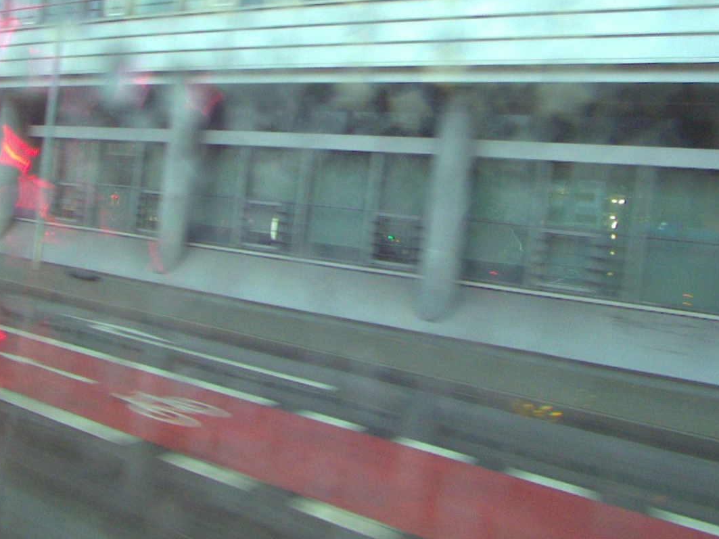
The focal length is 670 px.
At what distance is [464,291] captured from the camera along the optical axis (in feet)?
40.6

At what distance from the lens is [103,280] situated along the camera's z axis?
14.6m

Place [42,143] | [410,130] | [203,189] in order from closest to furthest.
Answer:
[410,130] → [203,189] → [42,143]

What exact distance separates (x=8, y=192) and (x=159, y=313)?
27.7ft

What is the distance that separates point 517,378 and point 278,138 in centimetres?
684

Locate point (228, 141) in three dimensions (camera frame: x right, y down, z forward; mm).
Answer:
(-2844, -2699, 14239)

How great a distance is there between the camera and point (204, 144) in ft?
47.6

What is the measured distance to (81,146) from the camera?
16583 millimetres

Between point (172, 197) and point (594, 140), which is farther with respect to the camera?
point (172, 197)

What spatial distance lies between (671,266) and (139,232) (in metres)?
10.9

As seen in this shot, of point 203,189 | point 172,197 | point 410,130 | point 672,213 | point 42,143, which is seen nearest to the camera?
point 672,213

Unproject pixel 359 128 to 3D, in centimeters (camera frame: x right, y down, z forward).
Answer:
(-3, -270, 1337)

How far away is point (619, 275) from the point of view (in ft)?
38.9

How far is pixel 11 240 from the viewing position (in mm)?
16369

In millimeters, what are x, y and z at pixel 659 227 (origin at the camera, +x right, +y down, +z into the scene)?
(4809, -671, 11796)

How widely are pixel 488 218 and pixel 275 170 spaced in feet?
15.0

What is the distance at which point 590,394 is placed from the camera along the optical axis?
9448mm

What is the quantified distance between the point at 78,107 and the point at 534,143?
11.3m

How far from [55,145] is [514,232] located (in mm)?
11756

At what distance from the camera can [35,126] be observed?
55.7ft

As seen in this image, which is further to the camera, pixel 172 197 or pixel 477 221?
pixel 172 197

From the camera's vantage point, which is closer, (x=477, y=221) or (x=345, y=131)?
(x=477, y=221)

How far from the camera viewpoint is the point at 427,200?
42.9 ft
